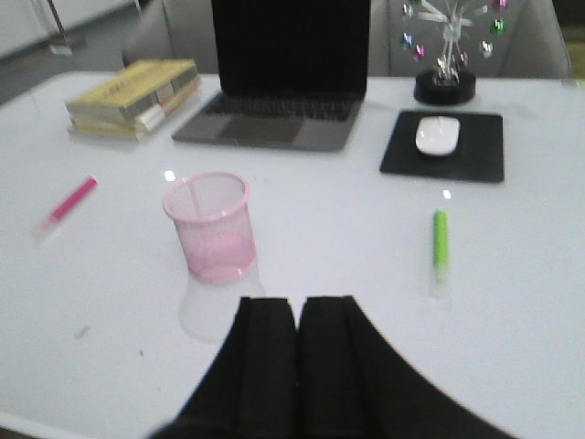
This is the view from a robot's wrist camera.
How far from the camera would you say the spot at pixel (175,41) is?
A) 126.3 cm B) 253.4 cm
A)
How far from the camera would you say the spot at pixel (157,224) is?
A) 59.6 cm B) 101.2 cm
A)
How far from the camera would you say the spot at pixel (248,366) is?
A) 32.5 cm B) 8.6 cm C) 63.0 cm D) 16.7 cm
B)
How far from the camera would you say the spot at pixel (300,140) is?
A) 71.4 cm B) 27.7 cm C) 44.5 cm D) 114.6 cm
A)
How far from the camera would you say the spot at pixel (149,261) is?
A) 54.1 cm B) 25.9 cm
A)
